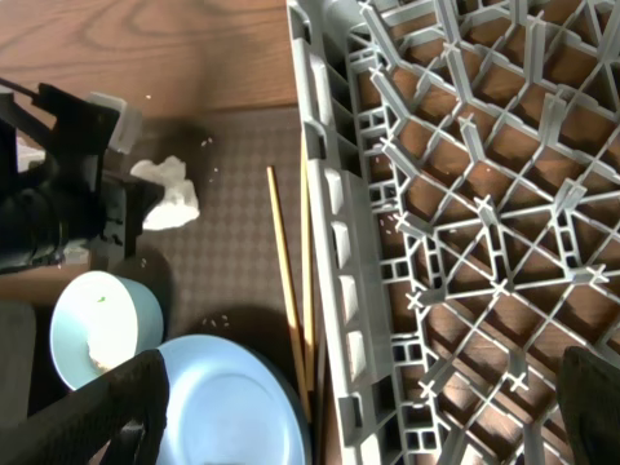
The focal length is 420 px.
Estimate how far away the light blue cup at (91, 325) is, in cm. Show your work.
Actual size ≈ 12.1 cm
Edge pixels: (51, 347), (151, 293)
Size in pixels = √((151 - 51)² + (347 - 293)²) = 114 px
Depth = focal length × actual size / size in pixels = 420 × 12.1 / 114 = 44.6 cm
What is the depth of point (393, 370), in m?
0.335
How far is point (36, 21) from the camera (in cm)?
58.4
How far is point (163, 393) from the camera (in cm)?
9.9
